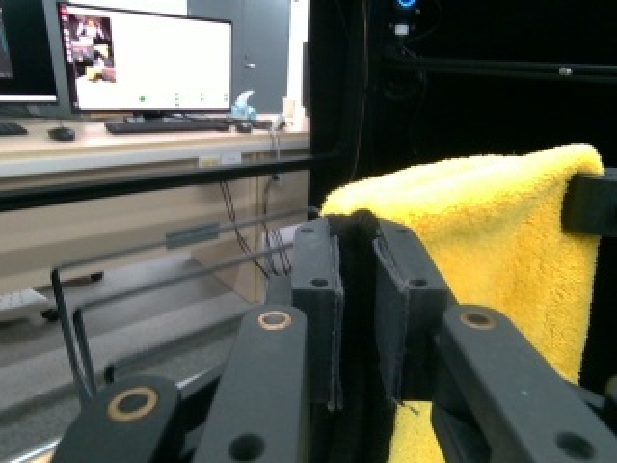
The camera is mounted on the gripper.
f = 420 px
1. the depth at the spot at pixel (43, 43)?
139.3 centimetres
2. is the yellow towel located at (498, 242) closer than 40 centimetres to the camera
yes
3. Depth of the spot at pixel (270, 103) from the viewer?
492.8 centimetres
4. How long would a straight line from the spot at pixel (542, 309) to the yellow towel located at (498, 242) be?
4.7 centimetres
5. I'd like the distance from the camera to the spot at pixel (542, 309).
18.7 centimetres
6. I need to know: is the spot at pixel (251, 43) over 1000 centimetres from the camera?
no
